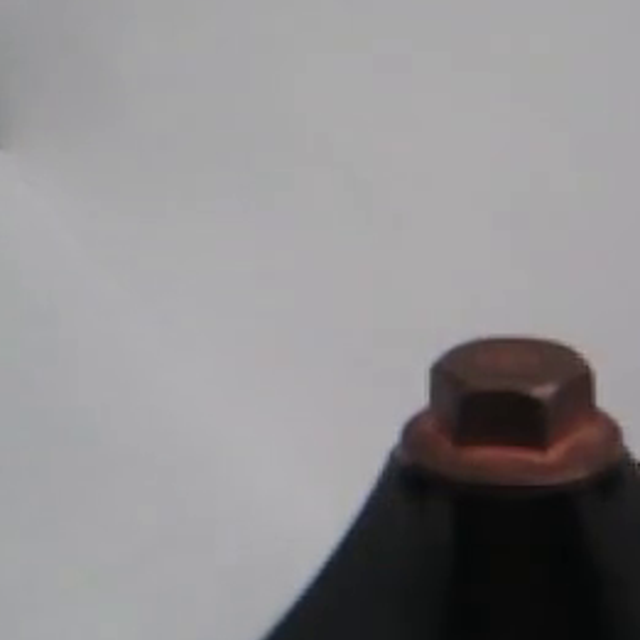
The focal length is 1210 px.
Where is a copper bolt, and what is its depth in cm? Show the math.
Location: (508, 420)
Endpoints: (422, 413), (601, 413)
Size in pixels = 601 - 422 = 179 px
Real size ≈ 1.6 cm
Depth = focal length * real size / size in pixels = 1210 * 1.6 / 179 = 10.8 cm
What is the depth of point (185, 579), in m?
0.577
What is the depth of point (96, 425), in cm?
63.5
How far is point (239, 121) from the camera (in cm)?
78.0
